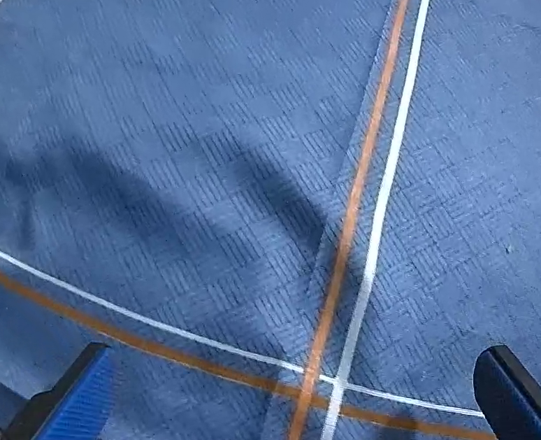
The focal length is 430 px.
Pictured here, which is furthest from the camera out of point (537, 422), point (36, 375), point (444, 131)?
point (444, 131)

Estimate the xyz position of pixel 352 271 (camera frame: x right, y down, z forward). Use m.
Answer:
(0.026, 0.017, 0.134)

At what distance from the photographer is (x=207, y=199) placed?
0.139 m

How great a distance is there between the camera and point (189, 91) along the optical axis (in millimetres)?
149

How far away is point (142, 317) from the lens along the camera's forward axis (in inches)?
5.05

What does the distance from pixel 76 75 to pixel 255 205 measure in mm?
90

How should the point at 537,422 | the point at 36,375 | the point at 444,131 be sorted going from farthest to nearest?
the point at 444,131 → the point at 36,375 → the point at 537,422

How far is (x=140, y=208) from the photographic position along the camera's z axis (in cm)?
13.7

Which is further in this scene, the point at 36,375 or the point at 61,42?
the point at 61,42

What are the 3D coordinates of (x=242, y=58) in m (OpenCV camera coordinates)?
(-0.011, -0.061, 0.154)

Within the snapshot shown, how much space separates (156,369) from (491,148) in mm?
144

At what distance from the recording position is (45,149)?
14.2 cm

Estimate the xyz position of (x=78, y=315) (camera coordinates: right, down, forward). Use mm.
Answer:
(-63, 31, 127)

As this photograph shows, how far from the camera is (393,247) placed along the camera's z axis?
0.450ft

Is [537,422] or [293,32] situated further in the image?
[293,32]

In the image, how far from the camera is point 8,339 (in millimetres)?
123

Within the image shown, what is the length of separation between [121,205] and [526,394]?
13.1 centimetres

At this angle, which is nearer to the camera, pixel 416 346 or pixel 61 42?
pixel 416 346

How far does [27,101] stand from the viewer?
147 mm

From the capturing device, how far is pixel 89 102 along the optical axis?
147 millimetres

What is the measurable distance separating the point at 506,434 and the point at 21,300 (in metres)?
0.151

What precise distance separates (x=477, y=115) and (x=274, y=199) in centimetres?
8.9

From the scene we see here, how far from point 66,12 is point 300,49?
106 mm
